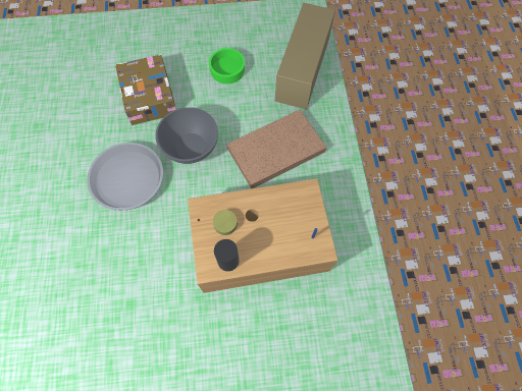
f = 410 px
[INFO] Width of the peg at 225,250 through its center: 2.8 centimetres
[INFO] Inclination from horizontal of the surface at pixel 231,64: 1 degree
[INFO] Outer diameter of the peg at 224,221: 3.2 centimetres
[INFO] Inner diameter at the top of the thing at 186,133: 9.1 centimetres
